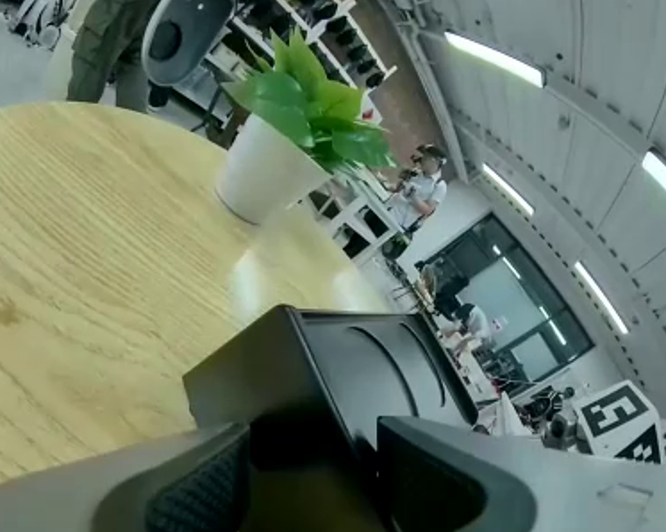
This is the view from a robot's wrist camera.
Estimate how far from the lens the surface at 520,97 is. 2720 mm
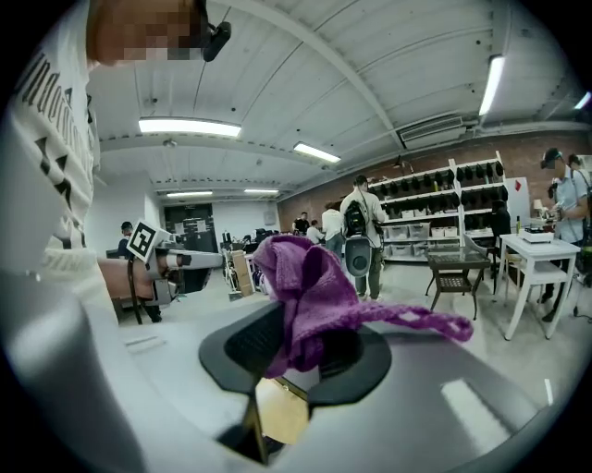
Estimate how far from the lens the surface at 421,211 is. 2196 mm
